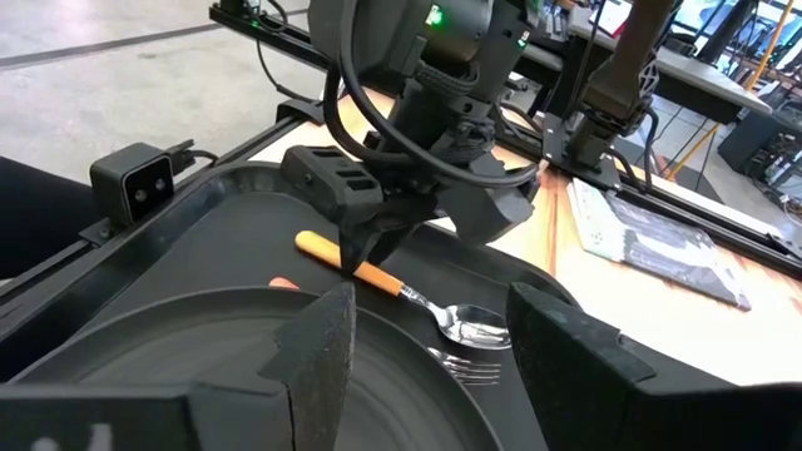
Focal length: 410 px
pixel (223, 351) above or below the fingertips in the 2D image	Below.
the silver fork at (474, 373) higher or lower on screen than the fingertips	Lower.
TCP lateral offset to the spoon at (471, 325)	Right: 5 cm.
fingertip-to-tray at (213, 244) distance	25 cm.
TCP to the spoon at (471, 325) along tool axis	18 cm.
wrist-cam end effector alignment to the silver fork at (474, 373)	Right: 4 cm and down: 15 cm.
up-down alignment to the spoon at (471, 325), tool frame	Down: 13 cm.
